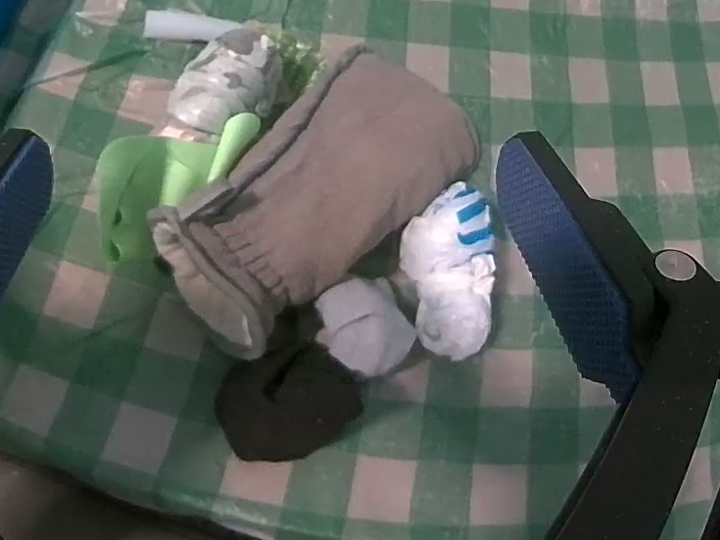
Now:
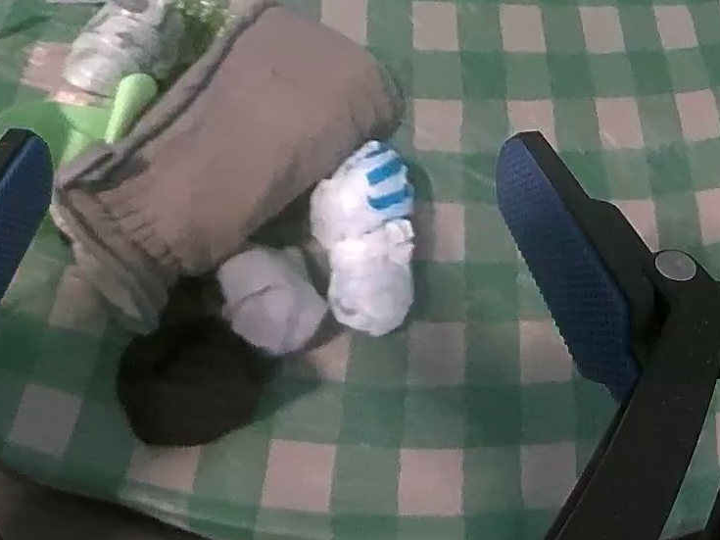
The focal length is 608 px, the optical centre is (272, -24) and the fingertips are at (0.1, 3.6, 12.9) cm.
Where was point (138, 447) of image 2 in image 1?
[233, 463]
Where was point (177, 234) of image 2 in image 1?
[290, 266]
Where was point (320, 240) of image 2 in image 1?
[409, 273]
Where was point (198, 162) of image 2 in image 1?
[306, 199]
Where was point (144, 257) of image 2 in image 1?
[260, 287]
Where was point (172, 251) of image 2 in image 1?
[284, 282]
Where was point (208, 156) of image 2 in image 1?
[314, 193]
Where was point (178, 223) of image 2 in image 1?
[291, 256]
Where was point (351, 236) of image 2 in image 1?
[439, 270]
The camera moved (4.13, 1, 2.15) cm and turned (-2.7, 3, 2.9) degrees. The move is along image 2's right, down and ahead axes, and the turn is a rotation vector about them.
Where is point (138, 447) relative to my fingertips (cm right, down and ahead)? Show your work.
Same point in image 1: (233, 463)
Lens distortion: too large to triangulate
Depth by eye ≈ 21.2 cm
Right of the camera ≈ -6.2 cm
Down from the camera ≈ 21.6 cm
From the fingertips = (right, down, depth) - fingertips = (-6.2, 21.6, 21.2) - (0.1, 3.6, 12.9) = (-6.3, 18.0, 8.3) cm
Would closing now pinch that exact spot? no
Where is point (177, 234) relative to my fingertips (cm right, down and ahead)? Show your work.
Same point in image 1: (290, 266)
Lens distortion: too large to triangulate
Depth by eye ≈ 24.2 cm
Right of the camera ≈ -4.1 cm
Down from the camera ≈ 11.1 cm
From the fingertips = (right, down, depth) - fingertips = (-4.1, 11.1, 24.2) - (0.1, 3.6, 12.9) = (-4.2, 7.5, 11.3) cm
Would closing now pinch that exact spot? no
